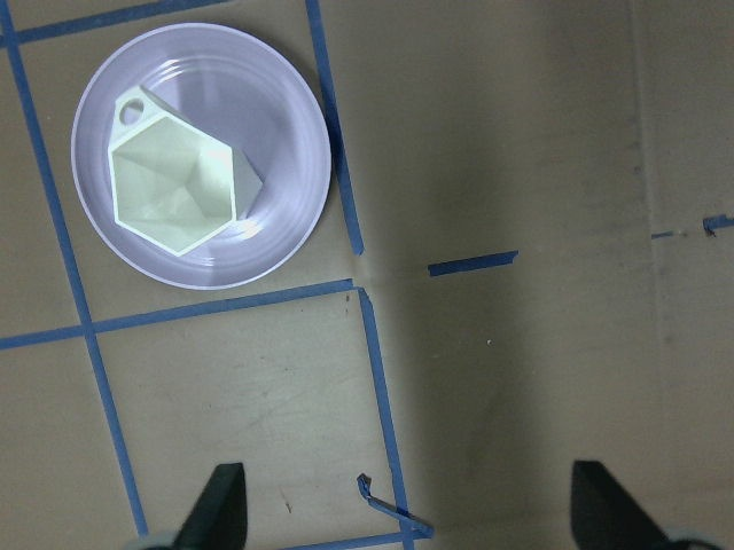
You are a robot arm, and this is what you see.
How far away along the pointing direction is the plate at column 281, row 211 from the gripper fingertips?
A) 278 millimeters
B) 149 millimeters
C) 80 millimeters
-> A
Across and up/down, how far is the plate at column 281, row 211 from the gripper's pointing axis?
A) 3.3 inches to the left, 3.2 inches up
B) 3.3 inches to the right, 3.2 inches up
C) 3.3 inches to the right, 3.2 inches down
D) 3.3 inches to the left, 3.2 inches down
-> A
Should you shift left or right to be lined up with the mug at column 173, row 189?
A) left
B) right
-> A
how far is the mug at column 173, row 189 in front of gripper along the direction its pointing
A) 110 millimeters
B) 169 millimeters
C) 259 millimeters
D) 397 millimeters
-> C
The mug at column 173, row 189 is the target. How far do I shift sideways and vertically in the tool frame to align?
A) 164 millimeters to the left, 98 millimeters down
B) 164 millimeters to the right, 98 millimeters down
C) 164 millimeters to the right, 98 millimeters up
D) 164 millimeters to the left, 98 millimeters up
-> D
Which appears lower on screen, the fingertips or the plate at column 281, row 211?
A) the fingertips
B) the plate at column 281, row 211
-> A
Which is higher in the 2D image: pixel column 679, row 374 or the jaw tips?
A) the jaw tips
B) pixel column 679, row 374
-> B
